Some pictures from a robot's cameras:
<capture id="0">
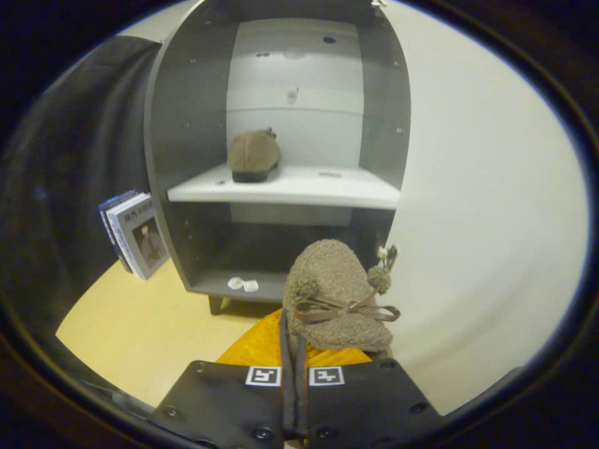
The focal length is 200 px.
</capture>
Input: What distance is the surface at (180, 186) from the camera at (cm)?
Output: The surface at (180, 186) lies at roughly 26.5 cm from the camera.
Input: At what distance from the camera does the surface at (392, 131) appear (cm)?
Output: The estimated depth of the surface at (392, 131) from the camera is 28.8 cm.
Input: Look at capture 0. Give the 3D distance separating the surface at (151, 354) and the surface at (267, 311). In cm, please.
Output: The segment joining the surface at (151, 354) and the surface at (267, 311) has a length of 30.4 cm.
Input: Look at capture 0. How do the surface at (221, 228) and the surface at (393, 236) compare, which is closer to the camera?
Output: Between the surface at (221, 228) and the surface at (393, 236), the one more in the foreground is the surface at (393, 236).
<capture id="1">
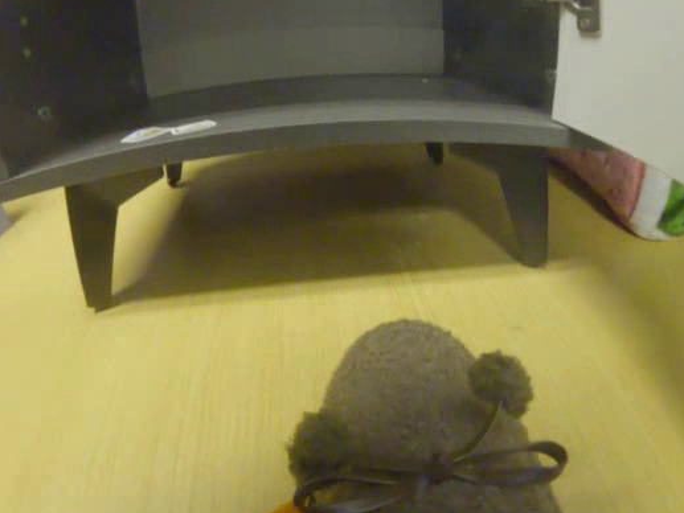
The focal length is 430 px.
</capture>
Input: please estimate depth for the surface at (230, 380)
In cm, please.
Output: Along the camera's viewing axis, the surface at (230, 380) is 21.7 cm out.
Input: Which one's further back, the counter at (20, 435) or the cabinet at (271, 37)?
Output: Comparing how far the counter at (20, 435) and the cabinet at (271, 37) are from the camera, the farther is the cabinet.
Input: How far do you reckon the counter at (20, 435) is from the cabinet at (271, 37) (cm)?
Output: The vector from the counter at (20, 435) to the cabinet at (271, 37) has a length of 46.7 cm.
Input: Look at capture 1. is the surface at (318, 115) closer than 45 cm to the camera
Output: yes
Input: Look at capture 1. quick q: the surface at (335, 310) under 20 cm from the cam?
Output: no
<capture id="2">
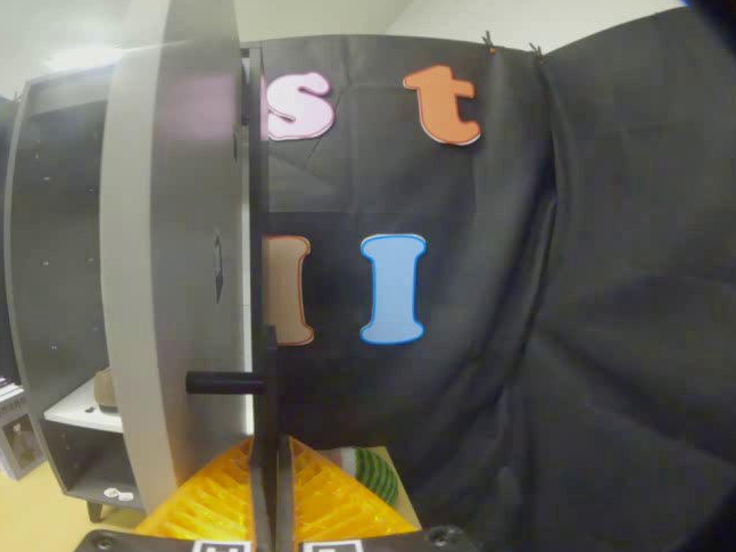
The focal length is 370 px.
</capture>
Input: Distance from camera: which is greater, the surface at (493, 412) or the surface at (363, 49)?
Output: Comparing how far the surface at (493, 412) and the surface at (363, 49) are from the camera, the farther is the surface at (493, 412).
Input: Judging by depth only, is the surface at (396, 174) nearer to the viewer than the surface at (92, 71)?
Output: no
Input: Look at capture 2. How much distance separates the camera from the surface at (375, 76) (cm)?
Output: The distance from the camera to the surface at (375, 76) comes out to 84.3 cm.
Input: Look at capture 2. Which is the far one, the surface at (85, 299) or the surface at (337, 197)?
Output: Of the surface at (85, 299) and the surface at (337, 197), the one farther from the camera is the surface at (337, 197).
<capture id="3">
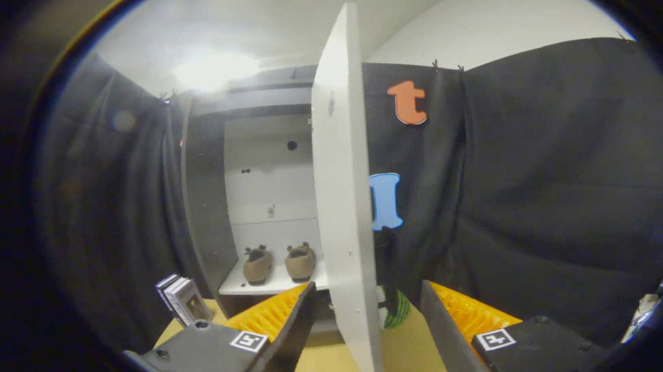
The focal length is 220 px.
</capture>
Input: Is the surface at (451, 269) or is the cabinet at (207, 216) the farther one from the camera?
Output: Between the surface at (451, 269) and the cabinet at (207, 216), the greater distance from the camera belongs to the surface at (451, 269).
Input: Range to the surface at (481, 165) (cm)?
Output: The distance from the camera to the surface at (481, 165) is 85.0 cm.
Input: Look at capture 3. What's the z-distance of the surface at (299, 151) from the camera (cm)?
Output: The estimated depth of the surface at (299, 151) from the camera is 82.6 cm.
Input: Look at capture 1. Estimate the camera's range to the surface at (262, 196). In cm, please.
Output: Judging by eye, the surface at (262, 196) is 43.2 cm from the camera.
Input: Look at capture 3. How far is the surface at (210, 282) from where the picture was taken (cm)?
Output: The surface at (210, 282) sits 49.1 cm from the camera.
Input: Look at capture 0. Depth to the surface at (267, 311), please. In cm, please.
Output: The distance between the lens and the surface at (267, 311) is 41.9 cm.
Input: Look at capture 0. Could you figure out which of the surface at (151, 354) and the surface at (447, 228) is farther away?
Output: Depth comparison of the surface at (151, 354) and the surface at (447, 228): the farther is the surface at (151, 354).
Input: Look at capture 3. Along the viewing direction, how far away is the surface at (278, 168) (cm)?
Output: The distance from the camera to the surface at (278, 168) comes out to 81.5 cm.
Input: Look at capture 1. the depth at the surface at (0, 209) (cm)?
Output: Seen from the camera, the surface at (0, 209) lies at a depth of 44.2 cm.
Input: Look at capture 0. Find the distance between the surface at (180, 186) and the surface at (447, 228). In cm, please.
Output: Measured point to point, the surface at (180, 186) and the surface at (447, 228) are 34.6 cm apart.
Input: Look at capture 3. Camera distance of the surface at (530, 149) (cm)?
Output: The camera depth at the surface at (530, 149) is 59.5 cm.
